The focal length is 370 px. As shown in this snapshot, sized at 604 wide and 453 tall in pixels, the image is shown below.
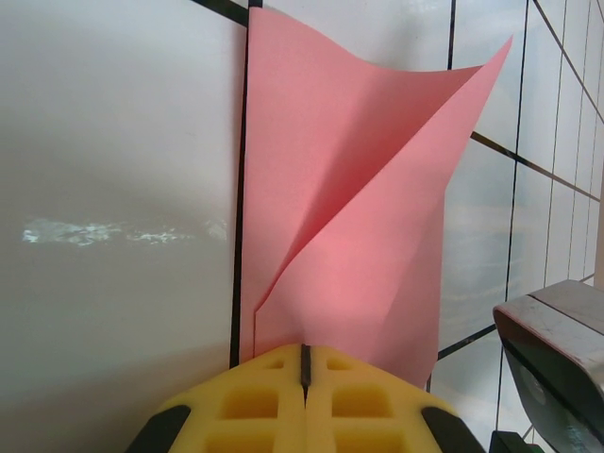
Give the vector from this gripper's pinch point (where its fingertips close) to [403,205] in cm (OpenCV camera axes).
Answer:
(3.4, -4.2, 3.4)

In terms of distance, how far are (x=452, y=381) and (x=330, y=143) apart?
137 mm

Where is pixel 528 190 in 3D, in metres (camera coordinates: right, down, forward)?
(0.150, -0.025, 0.244)

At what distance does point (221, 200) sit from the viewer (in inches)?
3.08

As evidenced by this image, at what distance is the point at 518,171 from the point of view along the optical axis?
228mm

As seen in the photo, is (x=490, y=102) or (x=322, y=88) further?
(x=490, y=102)

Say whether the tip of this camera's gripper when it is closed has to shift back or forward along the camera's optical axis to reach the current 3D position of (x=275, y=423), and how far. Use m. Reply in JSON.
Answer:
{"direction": "back", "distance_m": 0.034}

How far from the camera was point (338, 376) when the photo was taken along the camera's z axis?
0.244 ft

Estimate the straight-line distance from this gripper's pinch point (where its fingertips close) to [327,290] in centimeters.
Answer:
2.1

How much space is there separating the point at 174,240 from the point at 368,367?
4.7 cm

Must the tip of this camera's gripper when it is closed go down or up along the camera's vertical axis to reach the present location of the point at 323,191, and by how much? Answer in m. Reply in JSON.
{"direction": "up", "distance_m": 0.044}

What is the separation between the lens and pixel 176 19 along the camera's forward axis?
0.069 metres

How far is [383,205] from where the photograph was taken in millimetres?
119

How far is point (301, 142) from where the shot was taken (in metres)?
0.093

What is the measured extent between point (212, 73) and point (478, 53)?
0.148 m

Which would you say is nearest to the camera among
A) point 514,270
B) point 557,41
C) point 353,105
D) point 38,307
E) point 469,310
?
point 38,307

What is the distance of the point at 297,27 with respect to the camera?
0.089 m

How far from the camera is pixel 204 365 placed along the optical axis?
3.06 inches

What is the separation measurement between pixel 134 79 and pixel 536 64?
269 mm

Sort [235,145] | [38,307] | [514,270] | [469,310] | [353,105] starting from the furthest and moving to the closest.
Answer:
[514,270]
[469,310]
[353,105]
[235,145]
[38,307]

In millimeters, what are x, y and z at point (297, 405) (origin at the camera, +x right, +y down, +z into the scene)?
(0, 31, 64)

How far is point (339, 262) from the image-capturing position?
10.6 centimetres

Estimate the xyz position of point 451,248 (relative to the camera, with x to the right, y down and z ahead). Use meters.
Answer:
(0.066, 0.009, 0.163)

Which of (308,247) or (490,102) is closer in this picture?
(308,247)

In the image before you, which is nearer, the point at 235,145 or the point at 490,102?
the point at 235,145

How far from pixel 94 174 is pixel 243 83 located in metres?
0.037

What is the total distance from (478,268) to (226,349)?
15.1 cm
